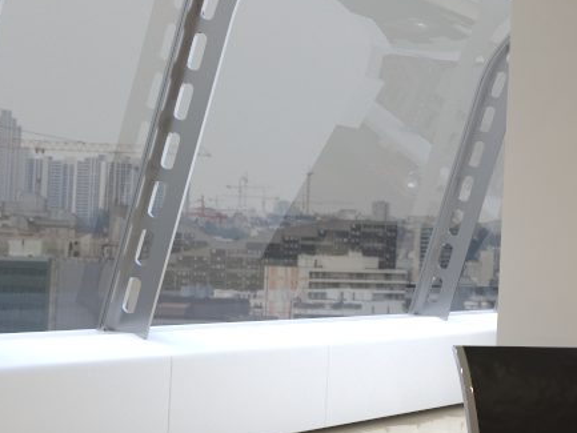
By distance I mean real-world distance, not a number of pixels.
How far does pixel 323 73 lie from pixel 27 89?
2398mm

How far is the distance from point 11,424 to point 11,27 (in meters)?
1.96

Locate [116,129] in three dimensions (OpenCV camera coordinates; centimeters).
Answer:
(-96, -49, 671)

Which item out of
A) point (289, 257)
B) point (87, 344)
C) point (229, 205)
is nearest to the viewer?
point (87, 344)

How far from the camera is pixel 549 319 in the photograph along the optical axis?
199 inches

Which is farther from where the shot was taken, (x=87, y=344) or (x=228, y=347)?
(x=228, y=347)

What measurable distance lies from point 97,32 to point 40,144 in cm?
67

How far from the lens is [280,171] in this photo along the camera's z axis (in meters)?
7.94

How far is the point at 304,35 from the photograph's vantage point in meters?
7.68

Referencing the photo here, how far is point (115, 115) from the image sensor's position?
6666 millimetres

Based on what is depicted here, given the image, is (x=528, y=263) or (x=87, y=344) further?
(x=87, y=344)

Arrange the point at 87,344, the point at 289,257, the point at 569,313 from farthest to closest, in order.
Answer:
the point at 289,257 → the point at 87,344 → the point at 569,313

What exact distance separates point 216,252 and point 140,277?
81 cm

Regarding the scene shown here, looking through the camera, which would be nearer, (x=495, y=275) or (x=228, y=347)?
(x=228, y=347)

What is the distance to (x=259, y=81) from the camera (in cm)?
748

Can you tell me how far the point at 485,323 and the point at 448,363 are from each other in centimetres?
89

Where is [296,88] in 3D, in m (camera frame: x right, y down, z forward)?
(0.06, -0.84, 7.79)

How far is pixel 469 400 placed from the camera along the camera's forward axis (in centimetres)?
442

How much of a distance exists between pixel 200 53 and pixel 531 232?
2.68 metres

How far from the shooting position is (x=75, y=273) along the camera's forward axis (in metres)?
6.82

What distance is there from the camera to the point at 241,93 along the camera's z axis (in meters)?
7.40

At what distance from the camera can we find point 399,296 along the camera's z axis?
379 inches

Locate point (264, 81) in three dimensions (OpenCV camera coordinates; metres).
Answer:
(-0.15, -0.85, 7.52)
